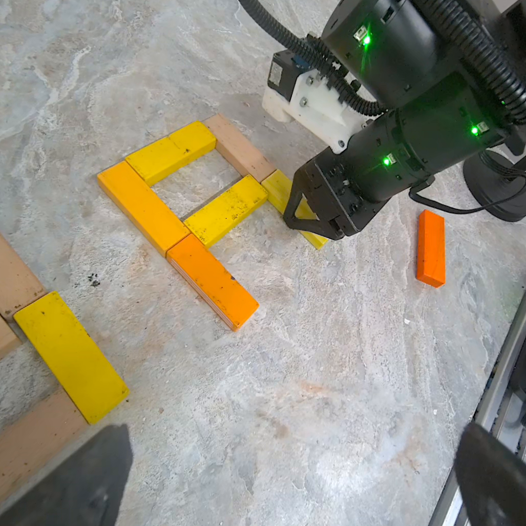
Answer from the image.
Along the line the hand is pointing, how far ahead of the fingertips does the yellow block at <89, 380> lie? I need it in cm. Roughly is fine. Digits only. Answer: 11
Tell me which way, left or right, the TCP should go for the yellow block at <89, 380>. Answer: left
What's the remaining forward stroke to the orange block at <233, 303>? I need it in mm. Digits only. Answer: 173
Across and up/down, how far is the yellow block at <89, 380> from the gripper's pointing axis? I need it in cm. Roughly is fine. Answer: 14 to the left, 10 down
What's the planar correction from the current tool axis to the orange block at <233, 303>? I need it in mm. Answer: 50 to the left, 88 down
